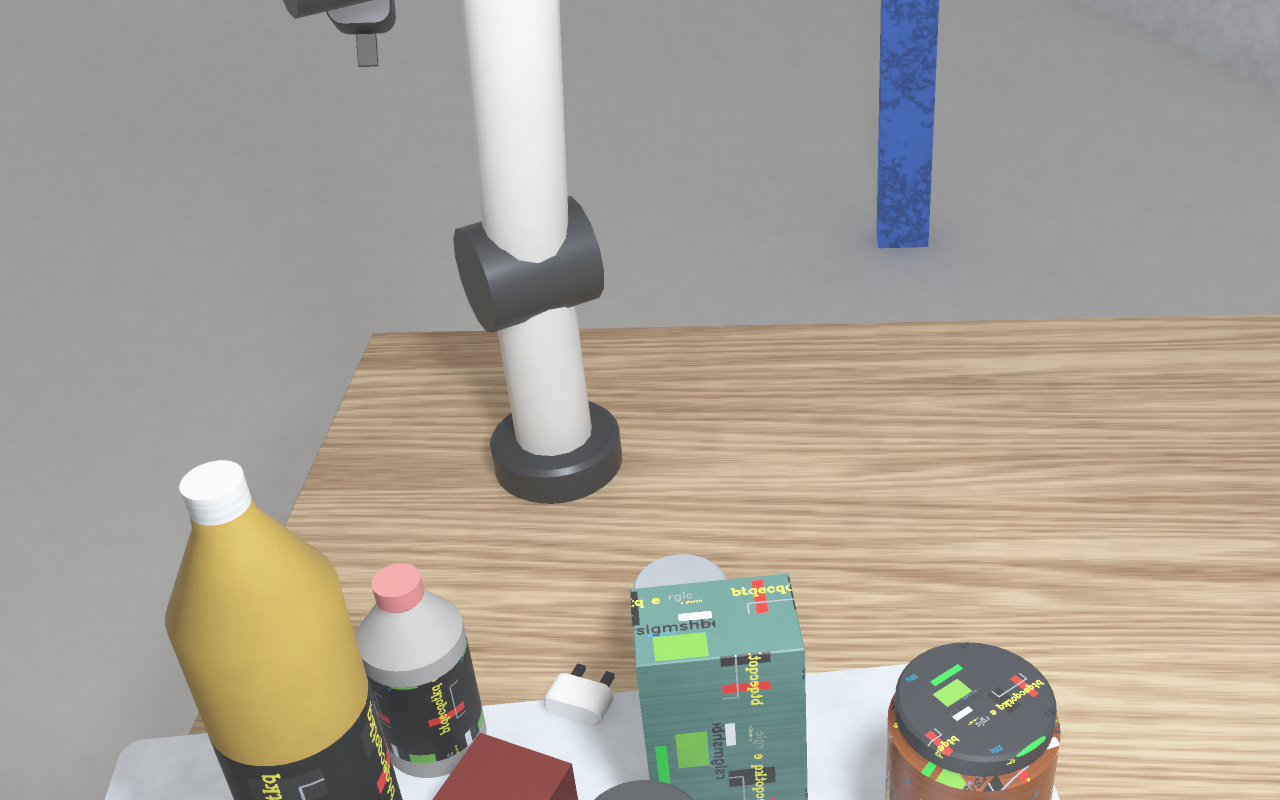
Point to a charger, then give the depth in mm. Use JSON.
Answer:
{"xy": [580, 696], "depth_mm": 908}

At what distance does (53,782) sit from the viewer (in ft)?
6.557

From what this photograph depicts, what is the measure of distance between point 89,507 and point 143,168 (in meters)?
1.516

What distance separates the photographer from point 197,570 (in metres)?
0.660

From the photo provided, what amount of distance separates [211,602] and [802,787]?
365 mm

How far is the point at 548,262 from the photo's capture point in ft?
3.270

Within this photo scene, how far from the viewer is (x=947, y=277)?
2.928 metres

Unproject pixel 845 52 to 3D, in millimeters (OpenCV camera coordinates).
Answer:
(602, -1019, 3990)

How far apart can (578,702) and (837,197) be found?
8.243ft

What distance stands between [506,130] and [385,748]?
0.406 metres

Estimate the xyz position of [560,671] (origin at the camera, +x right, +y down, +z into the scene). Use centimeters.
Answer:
(-5.6, 19.1, 95.7)

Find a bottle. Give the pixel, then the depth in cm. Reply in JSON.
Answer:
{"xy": [272, 653], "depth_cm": 66.5}

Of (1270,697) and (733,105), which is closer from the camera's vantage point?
(1270,697)

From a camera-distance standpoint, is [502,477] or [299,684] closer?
[299,684]

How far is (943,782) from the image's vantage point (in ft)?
2.260

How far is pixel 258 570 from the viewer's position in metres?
0.661

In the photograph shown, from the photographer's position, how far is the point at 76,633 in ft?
7.393

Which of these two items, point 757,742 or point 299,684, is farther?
point 757,742

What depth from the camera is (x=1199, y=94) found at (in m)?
3.558
